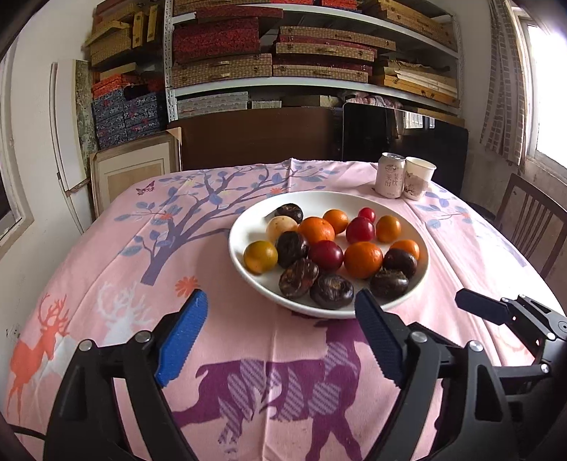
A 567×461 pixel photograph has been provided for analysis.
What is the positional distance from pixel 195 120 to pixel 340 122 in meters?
0.77

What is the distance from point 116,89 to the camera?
0.85 meters

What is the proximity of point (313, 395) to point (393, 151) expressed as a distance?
124.4 centimetres

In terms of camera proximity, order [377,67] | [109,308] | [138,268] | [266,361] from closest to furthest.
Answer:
[266,361]
[109,308]
[138,268]
[377,67]

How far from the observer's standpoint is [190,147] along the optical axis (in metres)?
1.05

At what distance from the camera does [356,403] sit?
0.13 metres

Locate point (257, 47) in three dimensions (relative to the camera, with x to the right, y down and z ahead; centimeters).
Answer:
(-11.8, -86.8, 77.9)

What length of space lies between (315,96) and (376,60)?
558mm

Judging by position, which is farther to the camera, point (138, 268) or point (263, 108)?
point (263, 108)

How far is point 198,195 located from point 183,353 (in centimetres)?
40.9

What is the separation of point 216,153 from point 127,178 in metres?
0.55

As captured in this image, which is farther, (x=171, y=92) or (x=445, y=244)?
(x=171, y=92)

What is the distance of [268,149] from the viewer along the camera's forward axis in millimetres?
1104

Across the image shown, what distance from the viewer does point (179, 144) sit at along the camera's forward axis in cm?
99.9

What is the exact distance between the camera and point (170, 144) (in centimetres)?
98.6

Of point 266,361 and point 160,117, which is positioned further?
point 160,117

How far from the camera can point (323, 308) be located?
0.631 ft

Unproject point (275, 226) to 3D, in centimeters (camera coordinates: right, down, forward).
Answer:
(-1.0, -0.5, 28.0)

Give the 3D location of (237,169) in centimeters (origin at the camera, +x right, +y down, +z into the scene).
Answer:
(-12.2, -16.2, 56.2)

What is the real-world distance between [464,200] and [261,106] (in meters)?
1.50

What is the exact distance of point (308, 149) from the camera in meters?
1.12

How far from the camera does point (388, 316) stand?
8.5 centimetres

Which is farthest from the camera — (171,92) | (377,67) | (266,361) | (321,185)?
(377,67)
